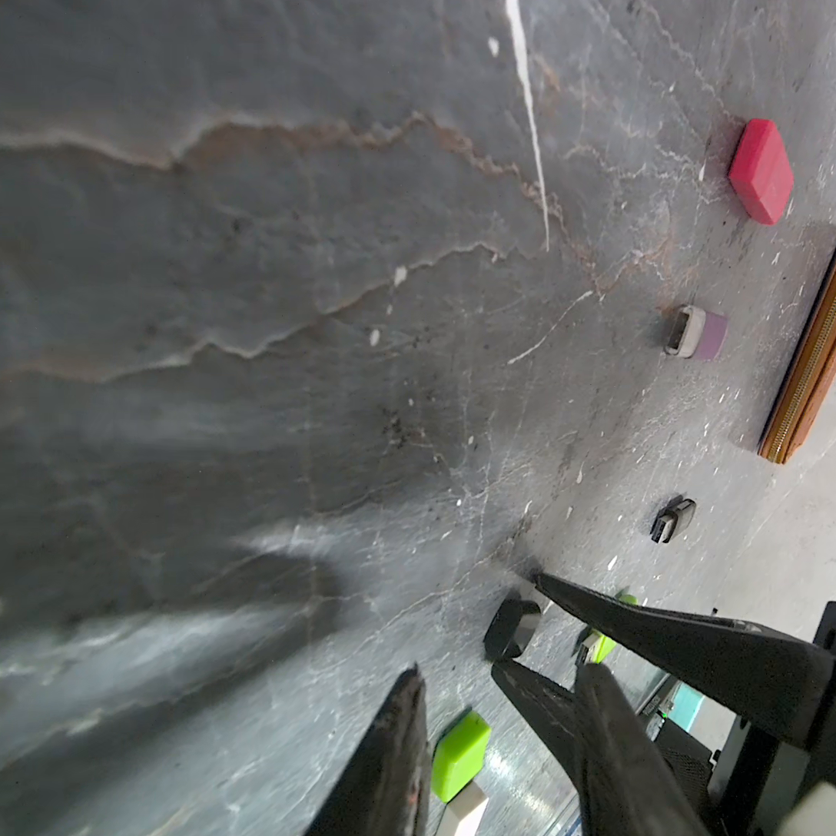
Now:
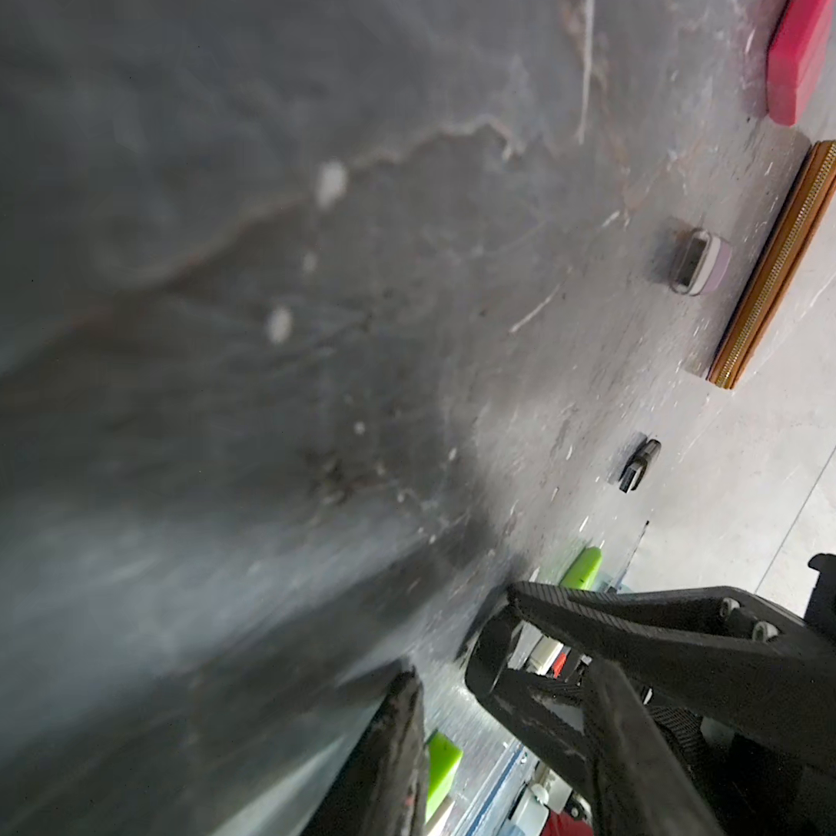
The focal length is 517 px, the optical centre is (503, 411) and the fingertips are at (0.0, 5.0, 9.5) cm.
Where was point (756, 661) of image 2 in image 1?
[727, 635]
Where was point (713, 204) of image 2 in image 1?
[701, 286]
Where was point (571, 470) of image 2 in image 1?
[584, 495]
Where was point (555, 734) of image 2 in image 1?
[546, 707]
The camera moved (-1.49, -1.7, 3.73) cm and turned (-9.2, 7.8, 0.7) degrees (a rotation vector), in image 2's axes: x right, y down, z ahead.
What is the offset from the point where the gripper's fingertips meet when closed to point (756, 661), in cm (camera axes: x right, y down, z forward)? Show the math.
Match in image 1: (727, 635)
Lens distortion: small
With the camera's turn undone = (727, 635) rotated by (9.2, -7.8, -0.7) degrees = (640, 532)
Disparity in y = 532 − 661 = -129 px
Pixels from centre = 532 − 411 = 121 px
Depth = (focal length × move down − pixels from centre × move ahead) ÷ disparity = (517 × (-1.7) − 121 × 3.73) ÷ (-129) = (-878.9 − 451.33) ÷ (-129) = -1330.23 ÷ (-129) = 10.3 cm
Right of the camera ≈ 5.0 cm
Down from the camera ≈ 4.7 cm
From the fingertips = (right, down, depth) − fingertips = (5.0, 4.7, 10.3) − (0.0, 5.0, 9.5) = (5.0, -0.3, 0.8) cm
Would closing now pinch that exact spot? no
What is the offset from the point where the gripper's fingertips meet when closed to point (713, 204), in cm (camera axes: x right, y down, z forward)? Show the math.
Match in image 1: (701, 286)
Lens distortion: small
With the camera's turn undone = (701, 286) rotated by (9.2, -7.8, -0.7) degrees = (630, 199)
Disparity in x = 630 − 713 = -83 px
Pixels from centre = 630 − 503 = 127 px
Depth = (focal length × move right − pixels from centre × move ahead) ÷ disparity = (517 × (-1.49) − 127 × 3.73) ÷ (-83) = (-770.33 − 473.71) ÷ (-83) = -1244.04 ÷ (-83) = 15.0 cm
Right of the camera ≈ 6.1 cm
Down from the camera ≈ -5.6 cm
From the fingertips = (right, down, depth) − fingertips = (6.1, -5.6, 15.0) − (0.0, 5.0, 9.5) = (6.1, -10.6, 5.5) cm
Would closing now pinch that exact spot? no
